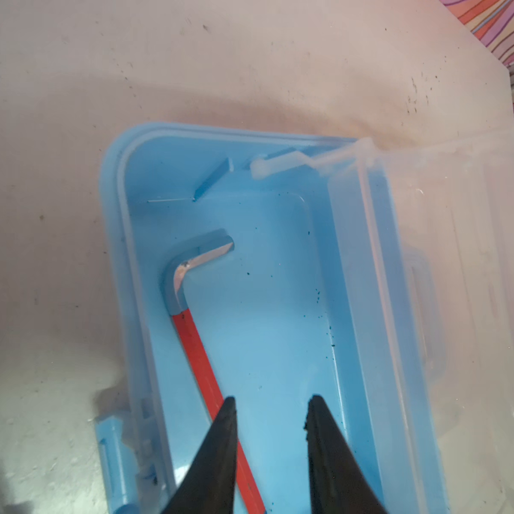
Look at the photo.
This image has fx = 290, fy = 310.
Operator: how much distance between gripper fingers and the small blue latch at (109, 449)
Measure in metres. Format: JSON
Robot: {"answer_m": 0.10}
